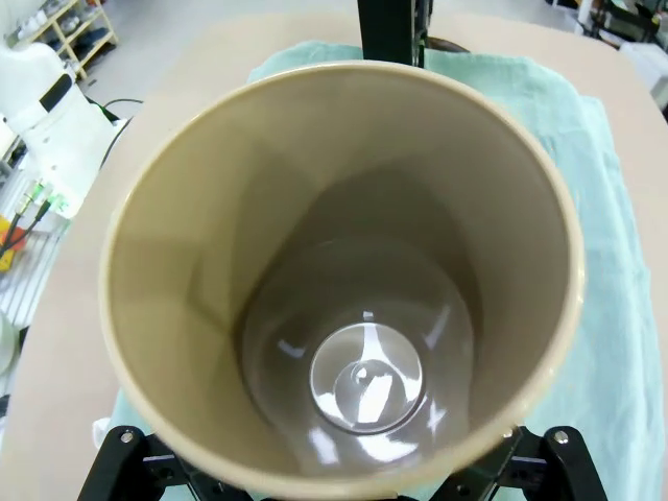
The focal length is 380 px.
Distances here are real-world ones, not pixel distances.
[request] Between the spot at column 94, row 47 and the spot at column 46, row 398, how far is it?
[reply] about 316.4 centimetres
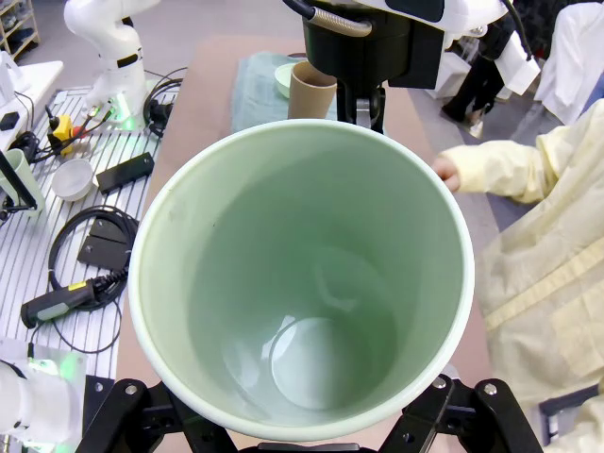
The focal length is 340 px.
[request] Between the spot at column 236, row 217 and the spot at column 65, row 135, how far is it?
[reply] about 85.8 centimetres
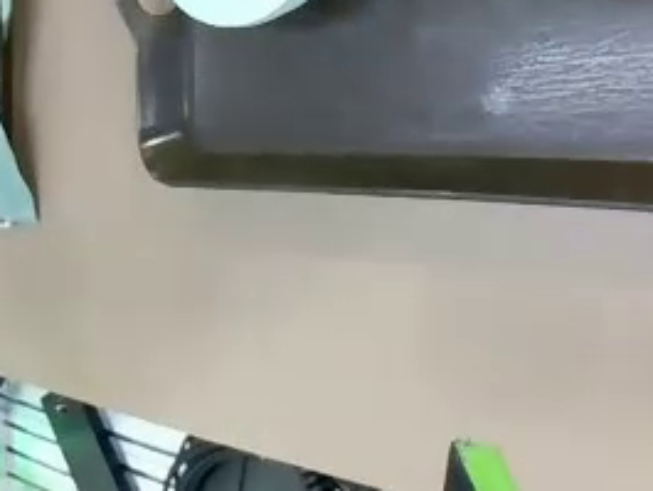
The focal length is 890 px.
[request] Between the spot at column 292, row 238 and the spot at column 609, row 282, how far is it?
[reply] about 17.6 centimetres
